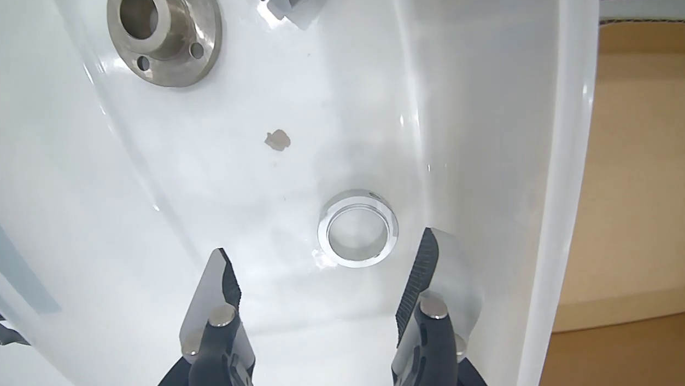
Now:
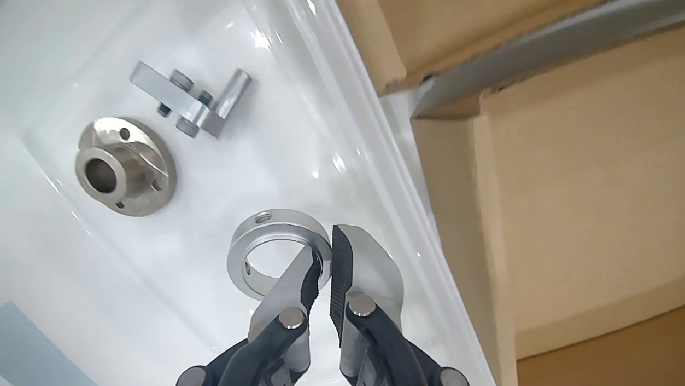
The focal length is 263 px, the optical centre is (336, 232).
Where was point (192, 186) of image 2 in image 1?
[233, 69]
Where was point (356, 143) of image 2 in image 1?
[434, 68]
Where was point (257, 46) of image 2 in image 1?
out of view
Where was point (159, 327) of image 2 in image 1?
[147, 231]
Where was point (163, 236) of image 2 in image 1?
[181, 123]
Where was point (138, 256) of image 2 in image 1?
[144, 141]
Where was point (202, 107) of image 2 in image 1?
out of view
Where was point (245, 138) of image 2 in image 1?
[313, 26]
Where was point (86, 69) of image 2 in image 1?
out of view
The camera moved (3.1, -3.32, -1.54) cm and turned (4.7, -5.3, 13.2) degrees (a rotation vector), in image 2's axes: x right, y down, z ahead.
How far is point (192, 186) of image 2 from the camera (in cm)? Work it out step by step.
Match in image 1: (233, 69)
Lens distortion: too large to triangulate
Estimated depth ≈ 16.0 cm
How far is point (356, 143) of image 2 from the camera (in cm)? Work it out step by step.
Match in image 1: (434, 68)
Lens distortion: too large to triangulate
Estimated depth ≈ 14.3 cm
